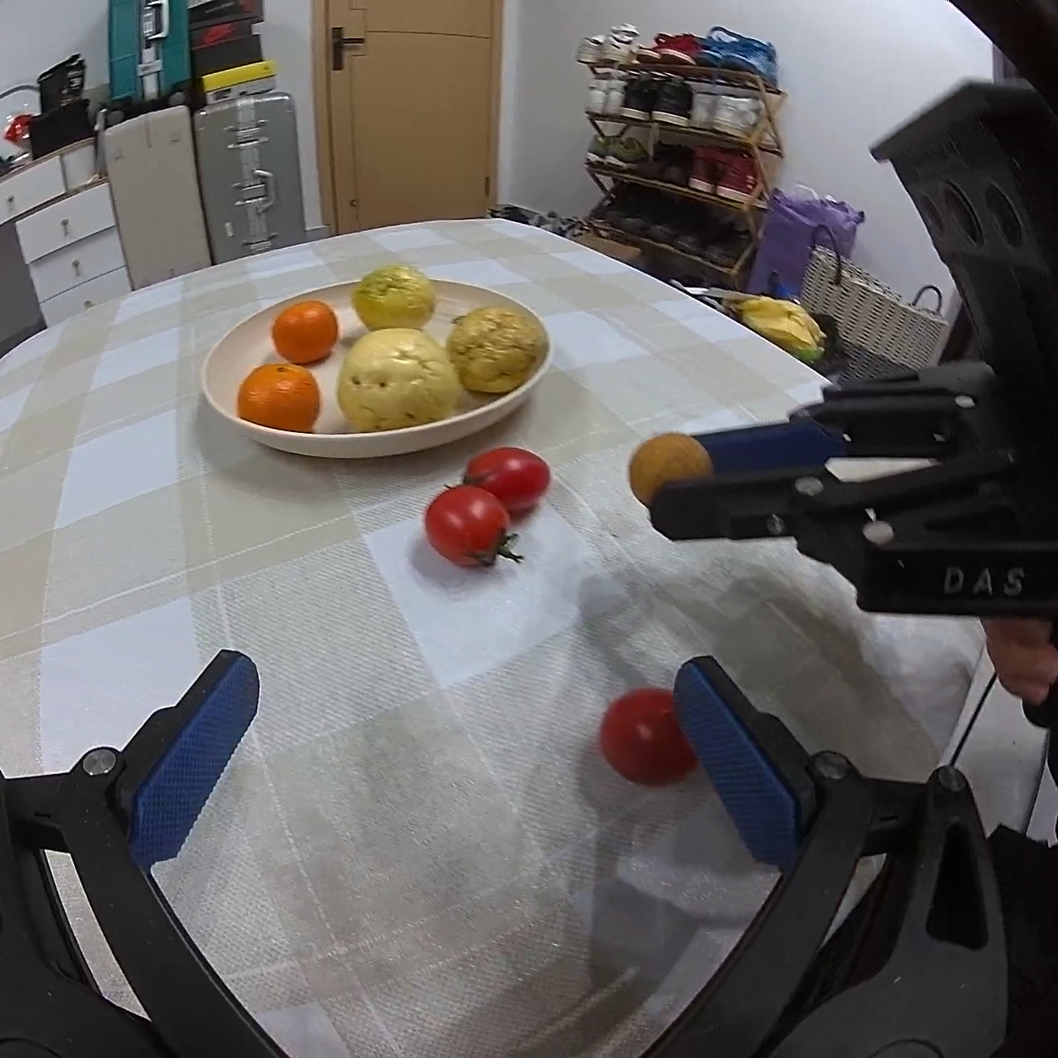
Using depth, how far is the large wrinkled yellow fruit at [398, 380] from the red tomato at [642, 744]? 17.4 centimetres.
How far does the camera sit from the plate at [249, 347]? 30.5 centimetres.
how wide would u say the large wrinkled yellow fruit at [398, 380] is 5.4 centimetres.
